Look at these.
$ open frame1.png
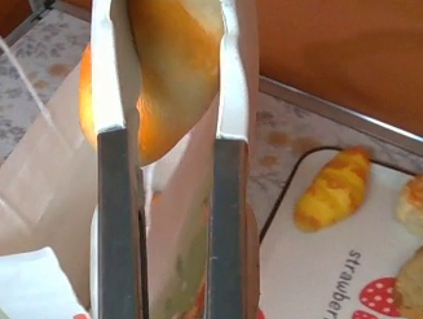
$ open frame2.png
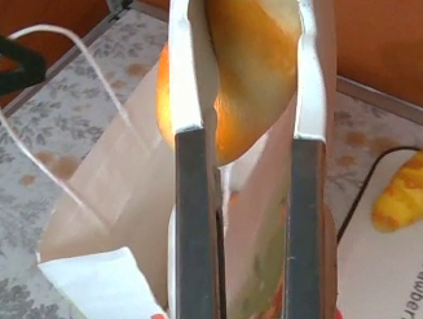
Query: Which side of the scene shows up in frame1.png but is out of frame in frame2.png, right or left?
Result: Right.
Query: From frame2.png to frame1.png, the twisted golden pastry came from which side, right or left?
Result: Right.
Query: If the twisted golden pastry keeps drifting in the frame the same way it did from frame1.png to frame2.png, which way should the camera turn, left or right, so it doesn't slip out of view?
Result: Right.
